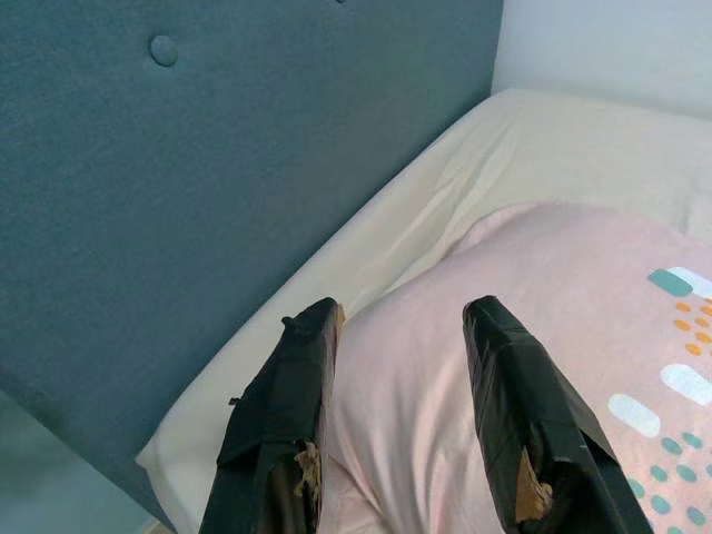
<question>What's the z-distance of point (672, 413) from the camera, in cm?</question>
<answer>That's 21.6 cm.</answer>
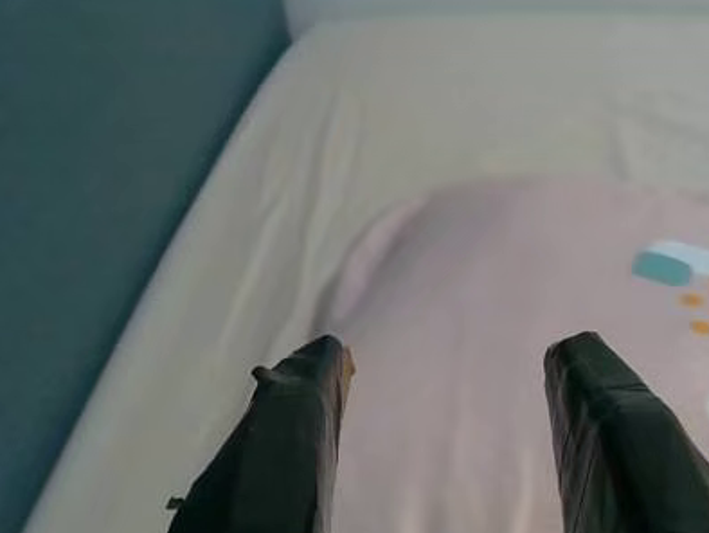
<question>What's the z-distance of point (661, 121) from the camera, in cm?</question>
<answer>That's 67.0 cm.</answer>
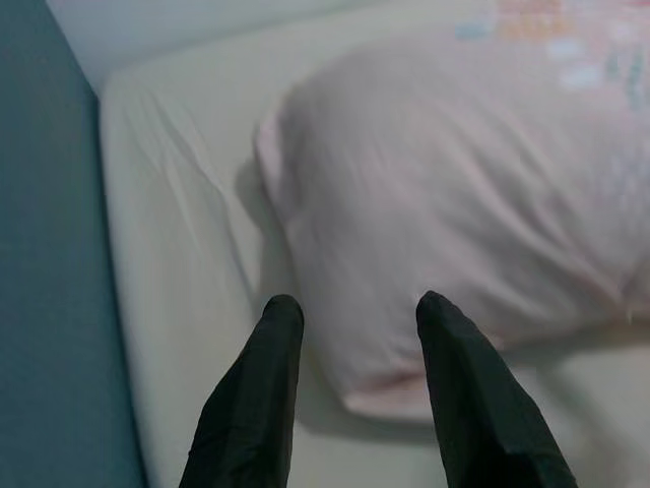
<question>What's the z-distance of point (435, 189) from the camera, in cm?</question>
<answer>That's 24.9 cm.</answer>
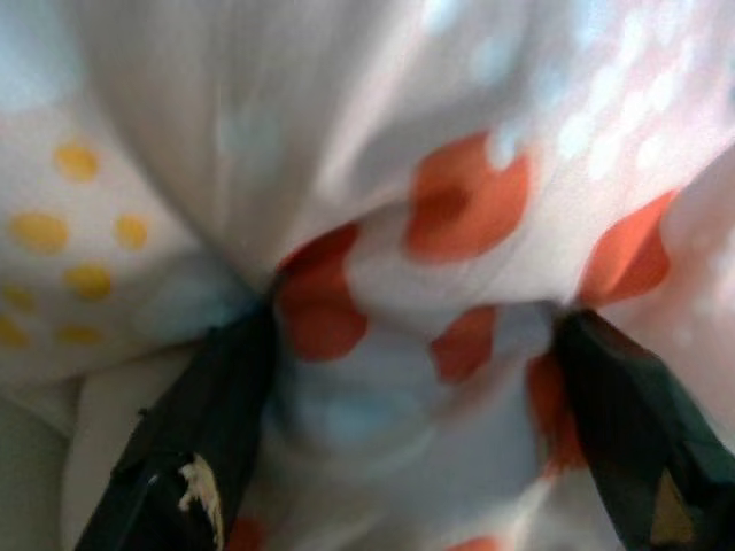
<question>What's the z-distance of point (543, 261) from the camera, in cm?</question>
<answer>That's 8.3 cm.</answer>
